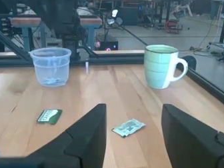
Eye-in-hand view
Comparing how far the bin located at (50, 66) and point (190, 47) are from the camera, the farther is point (190, 47).
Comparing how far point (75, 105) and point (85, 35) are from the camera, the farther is point (85, 35).
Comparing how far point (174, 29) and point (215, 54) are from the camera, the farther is point (174, 29).
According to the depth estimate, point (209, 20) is 456 cm from the camera.
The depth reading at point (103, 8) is 463 cm.
